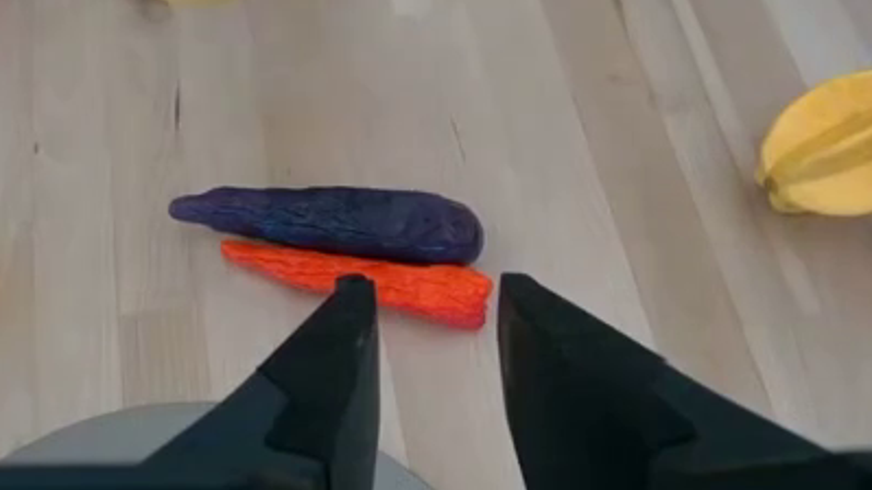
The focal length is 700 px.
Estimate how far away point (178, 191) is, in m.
0.416
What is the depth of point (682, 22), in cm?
44.9
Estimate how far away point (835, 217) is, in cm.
39.6
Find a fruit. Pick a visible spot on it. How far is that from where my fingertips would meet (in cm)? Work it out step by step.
Where the fingertips would meet: pixel (422, 310), depth ≈ 10.9 cm
Fruit: pixel (857, 145), depth ≈ 35.7 cm
Forward = object depth - fingertip depth = 35.7 - 10.9 = 24.8 cm
Right of the fingertips ≈ 24.9 cm
Down from the fingertips ≈ -4.2 cm
Straight-line distance = √(forward² + right² + down²) = √(24.8² + 24.9² + (-4.2)²) = 35.4 cm
